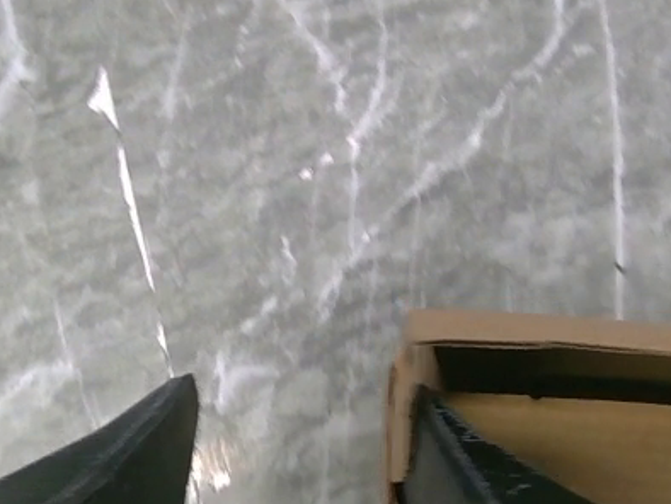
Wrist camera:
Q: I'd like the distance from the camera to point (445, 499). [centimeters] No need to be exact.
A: roughly 9 centimeters
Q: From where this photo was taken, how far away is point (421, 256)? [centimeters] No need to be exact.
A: roughly 26 centimeters
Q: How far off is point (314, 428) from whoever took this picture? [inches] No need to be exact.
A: roughly 9 inches
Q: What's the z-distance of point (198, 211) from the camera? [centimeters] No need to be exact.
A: roughly 26 centimeters
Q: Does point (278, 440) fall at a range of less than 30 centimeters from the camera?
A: yes
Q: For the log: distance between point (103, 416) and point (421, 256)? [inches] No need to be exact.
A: roughly 5 inches
